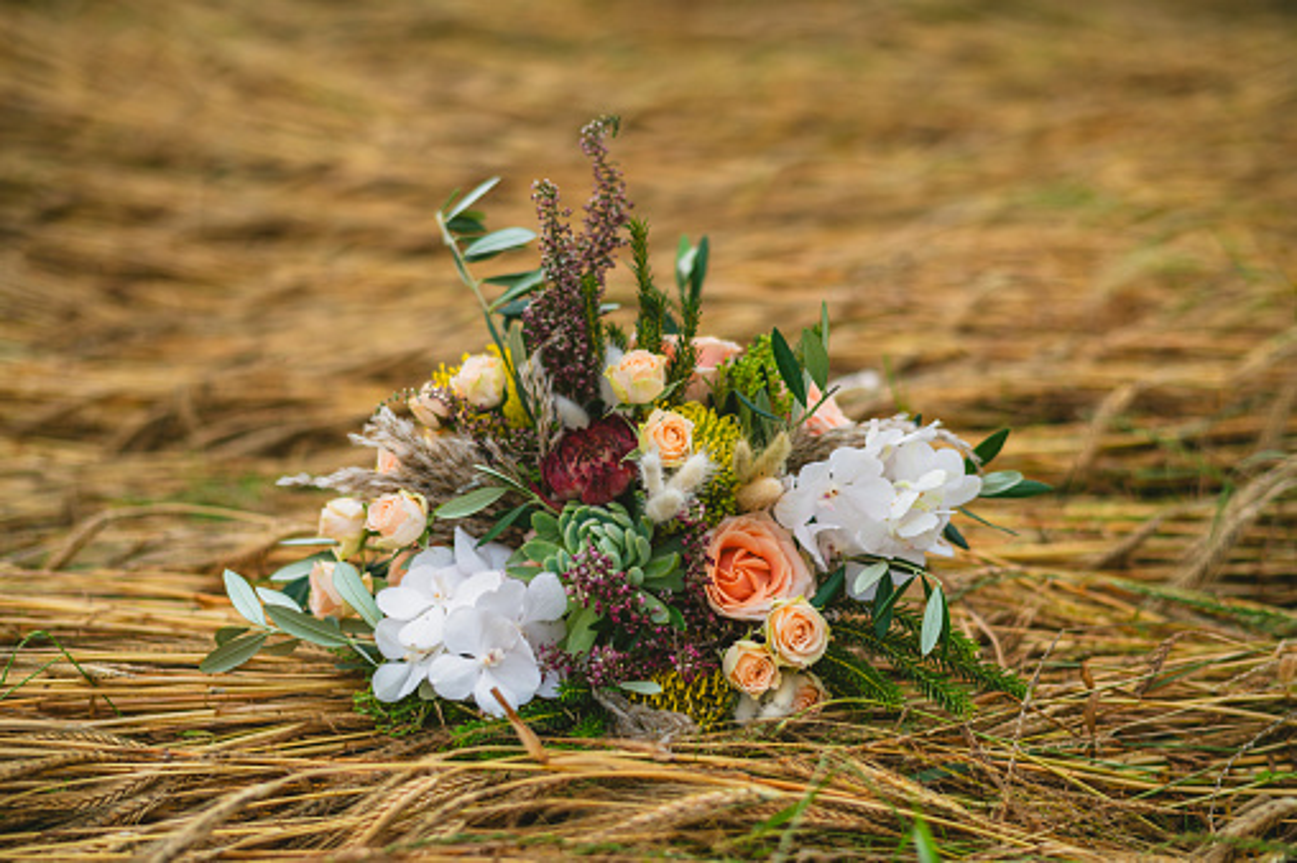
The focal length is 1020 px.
Operator: Would the flower arrangement make it through a 40 inches-wide passage?
Robot: yes
Operator: How long do you think the green leaf at (305, 626) is, in inches? Just the number.
Robot: 2.0
Operator: What gripper opening do I need for the peach rose at (754, 568), in inches? Just the number.
Robot: 2.4
Operator: How much is the width of the green leaf at (305, 626), in inches? Just the number.
Robot: 0.6
Operator: Estimate how far from the lens the burgundy flower is. (in inches) Just the number.
Robot: 22.3
Operator: Could a parallel gripper set to 4 inches close around the burgundy flower?
Robot: yes
